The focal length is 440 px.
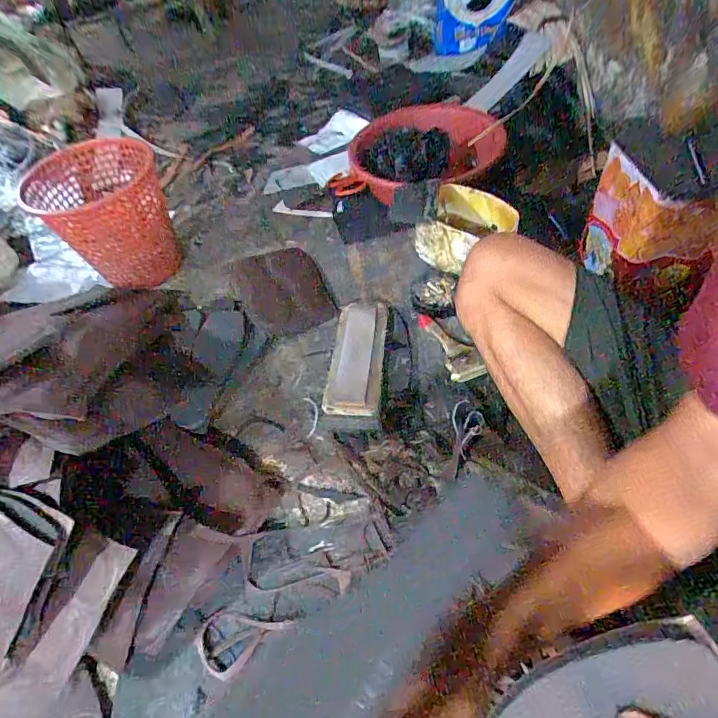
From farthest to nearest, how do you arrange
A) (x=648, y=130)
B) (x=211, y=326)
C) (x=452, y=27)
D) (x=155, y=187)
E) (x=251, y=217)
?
(x=452, y=27)
(x=251, y=217)
(x=155, y=187)
(x=211, y=326)
(x=648, y=130)

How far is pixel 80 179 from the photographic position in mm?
967

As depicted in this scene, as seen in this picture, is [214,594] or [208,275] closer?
[214,594]

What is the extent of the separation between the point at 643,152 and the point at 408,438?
0.540 m

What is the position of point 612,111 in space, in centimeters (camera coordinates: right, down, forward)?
(53.4, -52.2, 93.3)

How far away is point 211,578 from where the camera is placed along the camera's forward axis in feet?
1.910

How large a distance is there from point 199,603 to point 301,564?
0.136m

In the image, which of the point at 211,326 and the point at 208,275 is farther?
the point at 208,275

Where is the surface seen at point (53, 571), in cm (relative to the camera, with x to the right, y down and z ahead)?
(-34.9, 24.3, 50.6)

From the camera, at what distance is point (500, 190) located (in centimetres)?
97.7

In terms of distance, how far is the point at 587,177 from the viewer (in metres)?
0.986

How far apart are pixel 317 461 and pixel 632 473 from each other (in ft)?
1.458

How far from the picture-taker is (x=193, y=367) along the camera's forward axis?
31.57 inches

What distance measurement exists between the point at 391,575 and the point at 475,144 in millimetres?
908

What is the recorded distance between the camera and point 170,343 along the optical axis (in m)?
0.814

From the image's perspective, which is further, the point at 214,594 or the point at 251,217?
the point at 251,217

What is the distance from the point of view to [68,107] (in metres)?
1.510

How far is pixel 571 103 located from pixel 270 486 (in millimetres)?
1030

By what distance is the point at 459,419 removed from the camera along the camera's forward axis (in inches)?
26.67

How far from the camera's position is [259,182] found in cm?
130.1

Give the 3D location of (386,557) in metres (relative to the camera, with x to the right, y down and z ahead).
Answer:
(0.036, 0.258, 0.575)

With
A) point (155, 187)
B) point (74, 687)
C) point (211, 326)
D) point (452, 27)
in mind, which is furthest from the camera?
point (452, 27)

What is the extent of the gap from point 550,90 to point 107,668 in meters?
1.299
